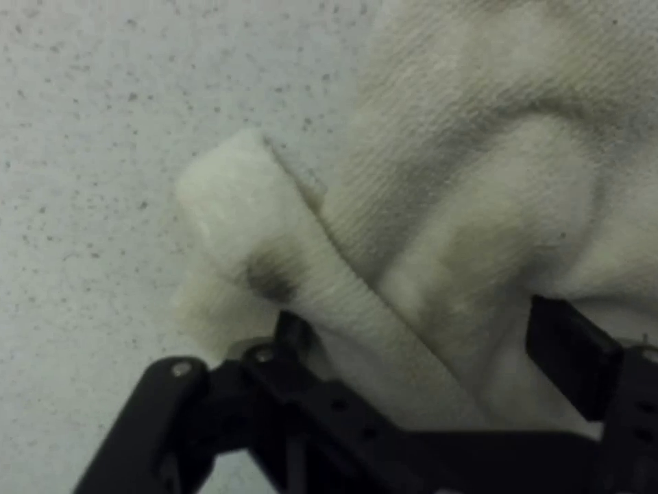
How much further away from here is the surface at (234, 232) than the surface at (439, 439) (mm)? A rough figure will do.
45 mm
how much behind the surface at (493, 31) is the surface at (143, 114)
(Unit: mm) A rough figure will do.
33 mm
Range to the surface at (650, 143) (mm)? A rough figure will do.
127 mm
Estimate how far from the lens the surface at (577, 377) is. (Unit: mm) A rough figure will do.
136 mm
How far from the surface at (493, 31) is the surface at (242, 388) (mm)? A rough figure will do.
101 mm
